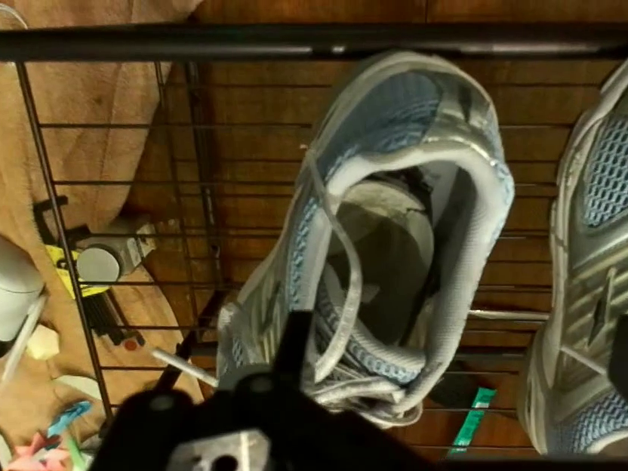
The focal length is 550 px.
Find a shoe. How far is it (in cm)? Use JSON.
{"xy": [374, 263], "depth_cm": 25.1}
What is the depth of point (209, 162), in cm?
60.8
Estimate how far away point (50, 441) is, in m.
0.759
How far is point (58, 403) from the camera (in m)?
0.739
